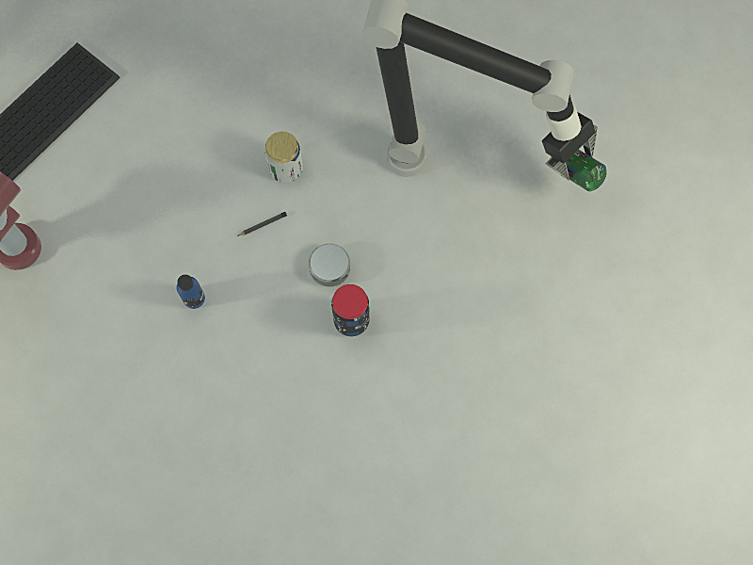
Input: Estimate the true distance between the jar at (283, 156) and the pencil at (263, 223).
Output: 0.15 meters
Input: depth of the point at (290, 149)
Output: 2.08 meters
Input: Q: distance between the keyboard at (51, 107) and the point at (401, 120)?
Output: 0.79 meters
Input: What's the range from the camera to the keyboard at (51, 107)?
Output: 2.21 meters
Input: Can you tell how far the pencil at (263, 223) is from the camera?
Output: 2.14 meters
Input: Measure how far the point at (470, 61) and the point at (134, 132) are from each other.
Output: 0.83 meters
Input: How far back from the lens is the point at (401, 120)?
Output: 1.97 meters
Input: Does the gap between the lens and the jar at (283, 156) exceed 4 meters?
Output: no
